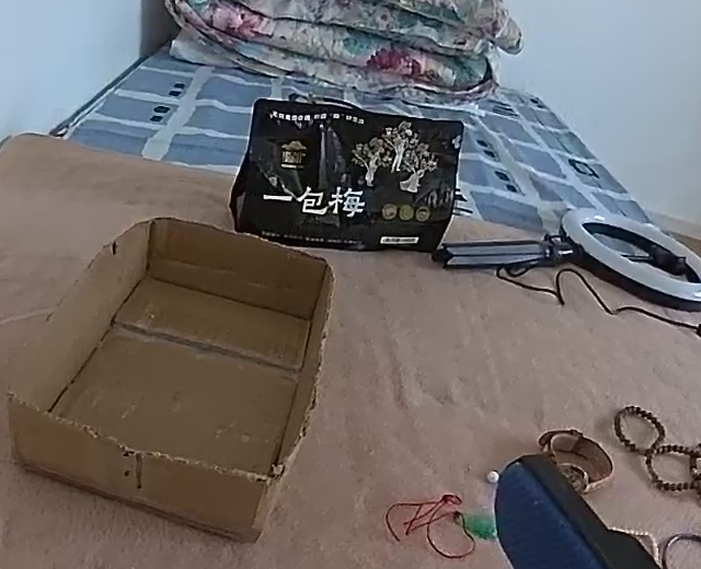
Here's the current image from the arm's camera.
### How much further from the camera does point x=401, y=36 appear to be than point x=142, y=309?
81.3cm

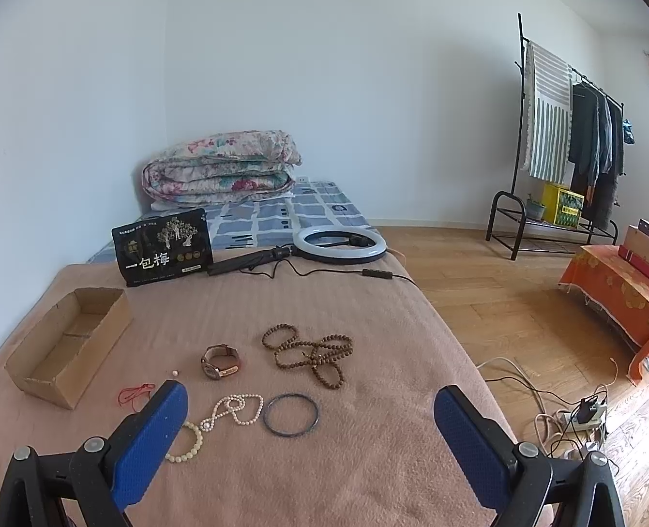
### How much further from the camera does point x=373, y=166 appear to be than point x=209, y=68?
43.6cm

